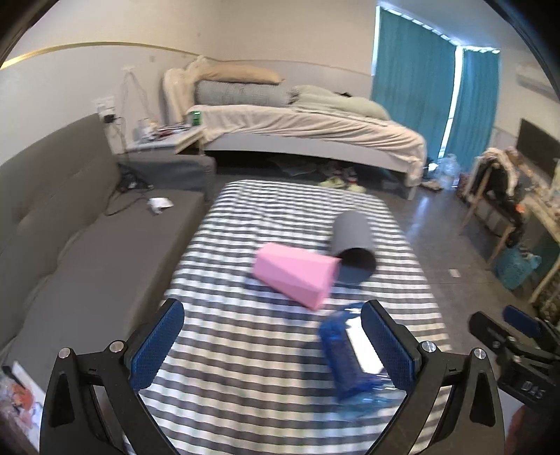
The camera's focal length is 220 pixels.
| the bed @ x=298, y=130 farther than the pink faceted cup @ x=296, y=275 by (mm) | 1195 |
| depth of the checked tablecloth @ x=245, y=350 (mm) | 214 |
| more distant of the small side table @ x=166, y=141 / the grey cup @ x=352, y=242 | small side table |
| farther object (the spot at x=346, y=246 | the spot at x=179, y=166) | spot at x=179, y=166 |
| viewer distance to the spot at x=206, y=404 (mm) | 162 |
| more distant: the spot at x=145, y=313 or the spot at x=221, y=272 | spot at x=145, y=313 |
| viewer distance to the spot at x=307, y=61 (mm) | 2117 |
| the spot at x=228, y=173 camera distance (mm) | 1773 |
